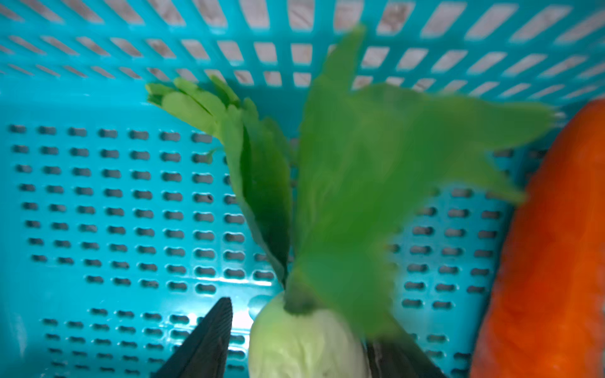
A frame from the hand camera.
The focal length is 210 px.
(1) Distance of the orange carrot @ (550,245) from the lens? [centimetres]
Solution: 8.2
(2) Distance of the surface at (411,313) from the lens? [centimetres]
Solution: 11.3
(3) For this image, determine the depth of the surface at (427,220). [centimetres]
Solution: 10.3
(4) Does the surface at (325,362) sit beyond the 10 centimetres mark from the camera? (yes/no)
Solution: no
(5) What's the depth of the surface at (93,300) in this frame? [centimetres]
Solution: 11.8
